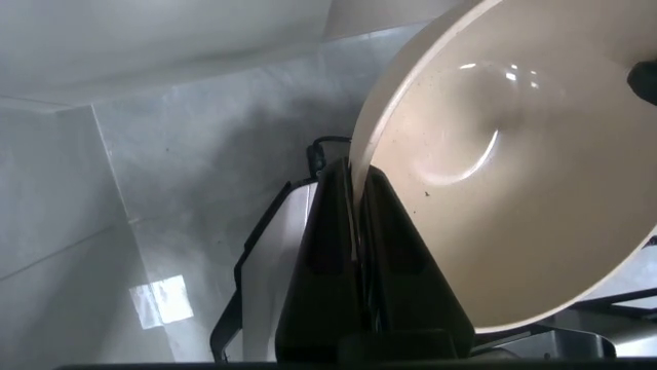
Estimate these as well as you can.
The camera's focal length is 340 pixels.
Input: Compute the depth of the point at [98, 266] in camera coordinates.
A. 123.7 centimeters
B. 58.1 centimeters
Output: B
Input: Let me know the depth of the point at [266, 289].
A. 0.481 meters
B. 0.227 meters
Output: A
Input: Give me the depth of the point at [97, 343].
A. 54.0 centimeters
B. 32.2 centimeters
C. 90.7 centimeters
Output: A
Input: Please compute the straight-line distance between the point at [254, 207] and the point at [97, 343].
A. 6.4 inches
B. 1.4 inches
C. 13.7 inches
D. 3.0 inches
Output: C
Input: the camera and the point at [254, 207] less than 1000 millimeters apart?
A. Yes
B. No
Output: A
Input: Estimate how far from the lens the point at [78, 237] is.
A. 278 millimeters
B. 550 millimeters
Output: B
